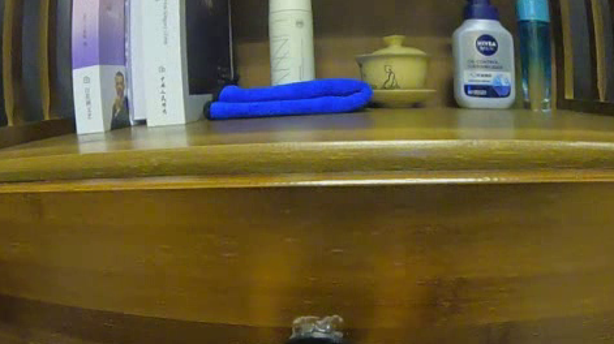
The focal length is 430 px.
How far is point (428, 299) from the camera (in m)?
0.146
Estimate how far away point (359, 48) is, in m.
0.464
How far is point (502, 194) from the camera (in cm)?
13.3
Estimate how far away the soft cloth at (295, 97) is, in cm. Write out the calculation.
Actual size ≈ 13.5 cm
Edge pixels: (211, 102), (372, 93)
Size in the image = √((372 - 211)² + (102 - 93)²) = 161 px
Depth = focal length · actual size / size in the image = 430 · 13.5 / 161 = 36.1 cm
